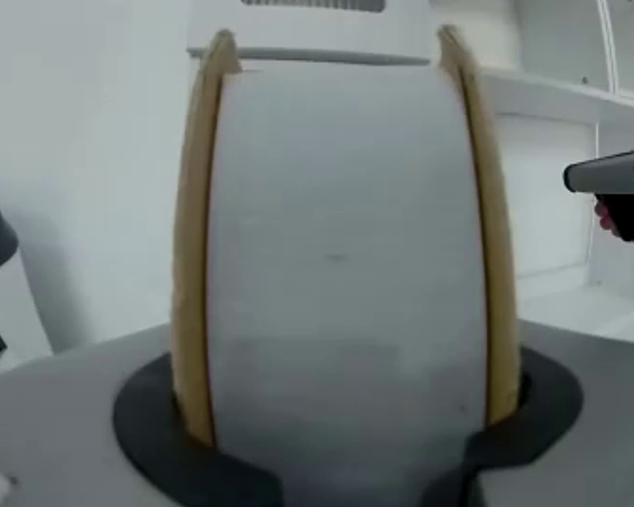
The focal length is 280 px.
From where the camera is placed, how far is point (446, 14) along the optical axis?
442 mm

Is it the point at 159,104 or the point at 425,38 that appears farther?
the point at 159,104

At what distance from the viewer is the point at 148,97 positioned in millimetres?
485

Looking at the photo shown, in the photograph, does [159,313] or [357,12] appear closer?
[357,12]

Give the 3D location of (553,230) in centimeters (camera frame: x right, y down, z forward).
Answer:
(63.1, -2.4, 62.6)

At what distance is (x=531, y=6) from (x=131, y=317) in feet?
3.93

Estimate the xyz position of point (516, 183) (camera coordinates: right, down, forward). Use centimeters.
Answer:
(48.6, -14.7, 58.4)

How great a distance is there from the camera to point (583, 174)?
0.557 feet

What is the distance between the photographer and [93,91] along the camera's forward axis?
1.560 feet

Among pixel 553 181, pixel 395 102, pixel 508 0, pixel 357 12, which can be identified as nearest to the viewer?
pixel 395 102

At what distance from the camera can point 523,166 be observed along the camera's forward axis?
1.870 ft

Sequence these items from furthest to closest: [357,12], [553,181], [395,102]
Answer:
[553,181] → [357,12] → [395,102]

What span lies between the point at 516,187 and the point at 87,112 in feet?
3.34

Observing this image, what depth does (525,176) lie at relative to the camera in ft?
1.90

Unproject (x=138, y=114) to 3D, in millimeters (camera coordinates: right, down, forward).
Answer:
(-379, -265, 496)

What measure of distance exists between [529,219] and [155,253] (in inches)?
34.83

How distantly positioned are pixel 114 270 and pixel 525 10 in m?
1.15

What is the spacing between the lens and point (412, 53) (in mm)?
266

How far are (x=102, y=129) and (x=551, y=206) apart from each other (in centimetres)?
110.0

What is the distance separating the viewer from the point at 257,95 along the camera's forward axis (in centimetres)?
7.5

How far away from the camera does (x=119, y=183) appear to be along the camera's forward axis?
0.54m

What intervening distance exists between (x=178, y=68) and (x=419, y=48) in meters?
0.48

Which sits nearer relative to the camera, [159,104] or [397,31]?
[397,31]
